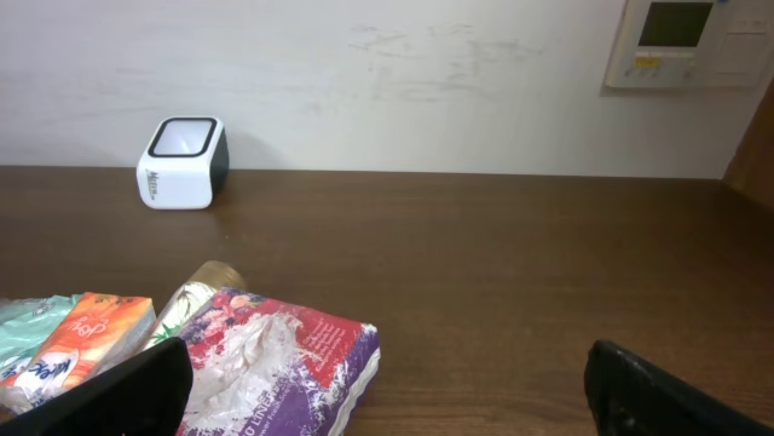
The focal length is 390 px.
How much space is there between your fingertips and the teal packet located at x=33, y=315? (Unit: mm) 315 millimetres in a straight line.
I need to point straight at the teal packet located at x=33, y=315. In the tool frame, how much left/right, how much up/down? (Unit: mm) It's 254 millimetres to the left and 110 millimetres down in the gripper's frame.
